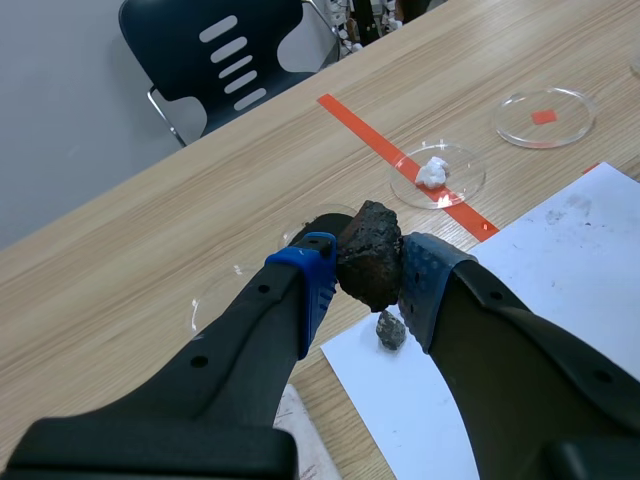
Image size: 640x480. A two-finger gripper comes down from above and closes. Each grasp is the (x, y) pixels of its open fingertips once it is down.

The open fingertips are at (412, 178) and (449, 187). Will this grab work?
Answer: Yes

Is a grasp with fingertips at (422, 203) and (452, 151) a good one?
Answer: Yes

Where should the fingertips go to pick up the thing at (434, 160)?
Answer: [[412, 171], [457, 180]]

